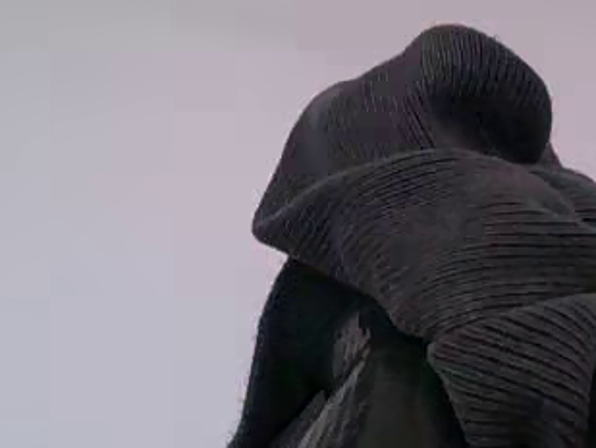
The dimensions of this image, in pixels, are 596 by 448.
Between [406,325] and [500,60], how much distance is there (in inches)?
1.87

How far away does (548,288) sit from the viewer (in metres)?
0.074

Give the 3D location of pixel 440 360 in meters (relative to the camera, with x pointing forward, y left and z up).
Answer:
(0.070, -0.013, -0.012)

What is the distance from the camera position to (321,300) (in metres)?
0.103

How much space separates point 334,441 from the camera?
6.3 centimetres

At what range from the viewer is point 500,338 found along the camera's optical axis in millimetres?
69

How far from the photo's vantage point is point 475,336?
0.070m

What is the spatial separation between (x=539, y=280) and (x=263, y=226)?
0.042 meters

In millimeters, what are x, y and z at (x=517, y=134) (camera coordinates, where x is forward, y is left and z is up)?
(111, -32, 13)

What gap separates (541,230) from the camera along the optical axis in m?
0.078

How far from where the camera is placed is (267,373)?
115 millimetres

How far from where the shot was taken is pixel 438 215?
83 millimetres

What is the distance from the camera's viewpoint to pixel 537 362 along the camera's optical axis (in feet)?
0.218

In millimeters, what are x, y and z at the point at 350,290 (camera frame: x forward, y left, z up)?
(94, -6, -8)
